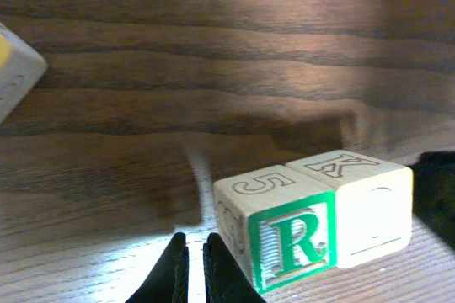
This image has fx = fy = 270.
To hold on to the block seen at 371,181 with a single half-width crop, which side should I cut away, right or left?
left

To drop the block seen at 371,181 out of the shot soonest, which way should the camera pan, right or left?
left

